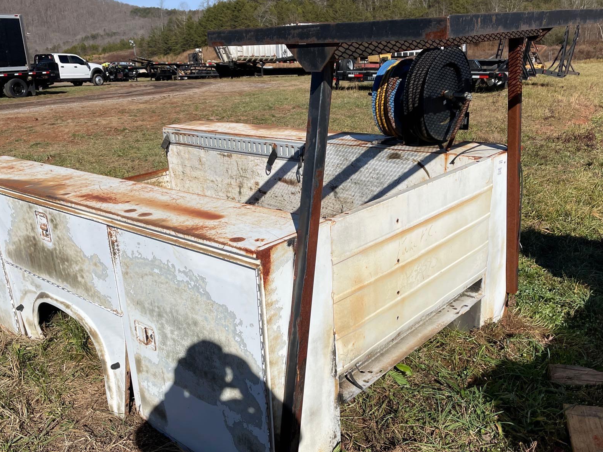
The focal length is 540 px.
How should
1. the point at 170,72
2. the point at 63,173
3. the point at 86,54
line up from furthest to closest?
the point at 86,54 > the point at 170,72 > the point at 63,173

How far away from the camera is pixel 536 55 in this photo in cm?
303

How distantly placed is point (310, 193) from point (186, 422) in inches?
45.9

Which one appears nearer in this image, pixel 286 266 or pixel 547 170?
pixel 286 266

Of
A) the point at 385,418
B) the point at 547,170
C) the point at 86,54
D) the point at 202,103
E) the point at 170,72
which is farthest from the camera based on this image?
the point at 86,54

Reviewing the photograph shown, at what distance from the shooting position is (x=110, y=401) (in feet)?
8.39

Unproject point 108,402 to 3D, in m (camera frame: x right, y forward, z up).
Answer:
(-0.95, 2.58, -0.87)

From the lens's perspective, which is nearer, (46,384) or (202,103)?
(46,384)

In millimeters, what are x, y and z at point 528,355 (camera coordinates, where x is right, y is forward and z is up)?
(1304, 3075, -748)

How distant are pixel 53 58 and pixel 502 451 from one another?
83.3 feet

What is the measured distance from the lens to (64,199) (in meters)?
2.44

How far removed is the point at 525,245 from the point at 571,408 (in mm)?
2290

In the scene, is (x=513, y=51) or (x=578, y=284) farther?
(x=578, y=284)

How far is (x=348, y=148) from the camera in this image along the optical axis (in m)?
3.65

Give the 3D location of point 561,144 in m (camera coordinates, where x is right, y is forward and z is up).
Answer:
(3.94, 8.24, 1.22)

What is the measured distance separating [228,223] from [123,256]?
1.69 ft

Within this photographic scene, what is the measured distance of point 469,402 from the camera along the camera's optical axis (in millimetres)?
2583

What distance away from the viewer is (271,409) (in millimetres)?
1870

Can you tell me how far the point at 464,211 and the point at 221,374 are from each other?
5.14 ft

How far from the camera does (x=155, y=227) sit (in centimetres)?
198

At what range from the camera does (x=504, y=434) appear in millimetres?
2428

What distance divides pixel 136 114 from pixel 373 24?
14063mm

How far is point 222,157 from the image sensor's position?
414 centimetres
